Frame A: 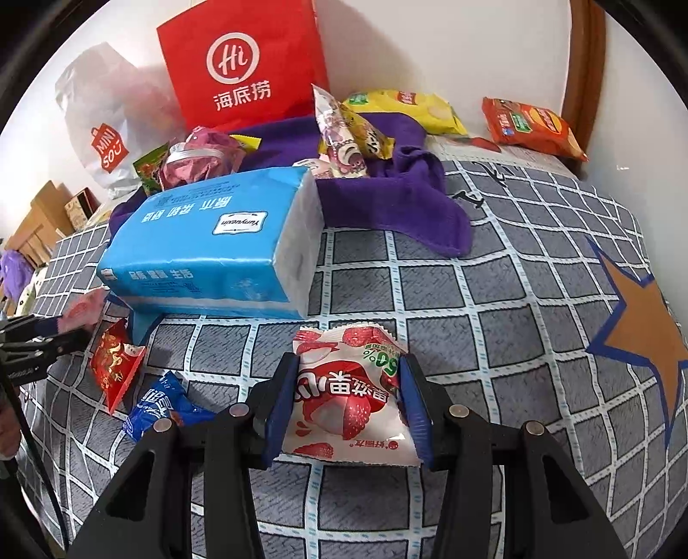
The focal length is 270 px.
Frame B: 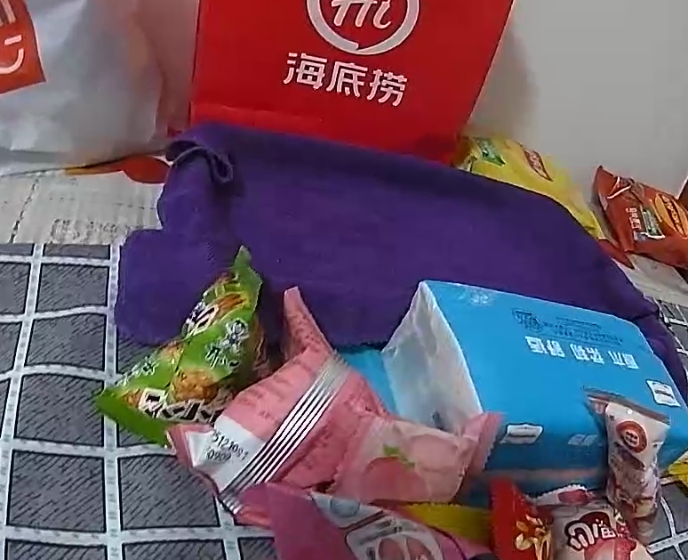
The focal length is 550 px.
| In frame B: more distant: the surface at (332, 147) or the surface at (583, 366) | the surface at (332, 147) |
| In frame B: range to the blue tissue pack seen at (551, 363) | 229 mm |
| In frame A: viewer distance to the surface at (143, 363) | 139 mm |
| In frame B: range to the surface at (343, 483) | 160 mm |
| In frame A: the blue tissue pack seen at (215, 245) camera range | 113 mm |
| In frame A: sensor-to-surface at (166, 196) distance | 152 mm |
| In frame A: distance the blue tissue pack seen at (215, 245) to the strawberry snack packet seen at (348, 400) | 91 mm |
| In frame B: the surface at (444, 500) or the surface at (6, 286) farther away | the surface at (6, 286) |
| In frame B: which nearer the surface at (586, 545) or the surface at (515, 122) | the surface at (586, 545) |
